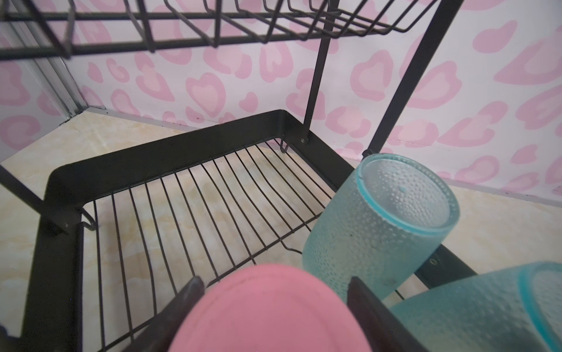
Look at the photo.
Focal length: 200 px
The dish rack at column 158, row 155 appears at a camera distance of 239 mm.
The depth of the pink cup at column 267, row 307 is 61 mm.
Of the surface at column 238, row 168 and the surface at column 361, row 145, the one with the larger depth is the surface at column 361, row 145.
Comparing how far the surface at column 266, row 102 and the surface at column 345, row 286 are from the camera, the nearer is the surface at column 345, row 286.
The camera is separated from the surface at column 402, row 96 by 158 mm.
